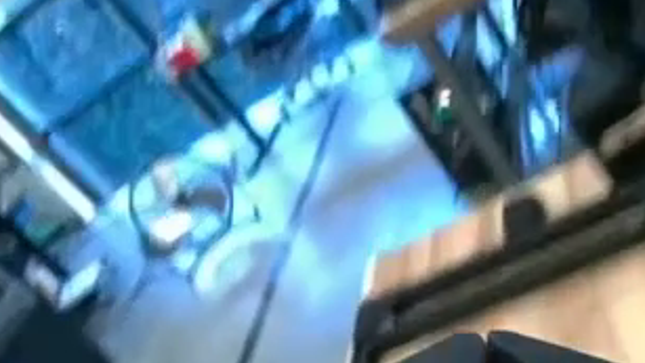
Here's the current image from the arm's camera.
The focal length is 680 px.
Operator: Can you tell how far the spot at pixel 51,223 is from the camera?
A) 4.7 metres B) 7.4 metres
Robot: A) 4.7 metres
Operator: Can you tell how far the spot at pixel 278,275 is from the camera?
A) 5.3 metres B) 8.8 metres C) 3.2 metres
Robot: C) 3.2 metres
Operator: Can you tell how far the spot at pixel 593,351 is from the camera?
A) 2.5 metres B) 0.5 metres C) 0.9 metres D) 1.5 metres
Robot: B) 0.5 metres
Operator: Can you tell how far the spot at pixel 263,3 is from the camera?
A) 8.3 metres B) 4.3 metres
Robot: B) 4.3 metres
Operator: Can you tell how far the spot at pixel 61,303 is from the camera?
A) 4.2 metres B) 12.4 metres C) 6.0 metres D) 8.6 metres
Robot: A) 4.2 metres
Operator: Can you tell how far the spot at pixel 213,101 is from the camera?
A) 3.2 metres B) 4.6 metres C) 6.5 metres
Robot: B) 4.6 metres
Operator: The spot at pixel 593,351 from the spot at pixel 45,252, distance?
A) 0.5 metres B) 4.3 metres C) 1.0 metres D) 2.1 metres
Robot: B) 4.3 metres
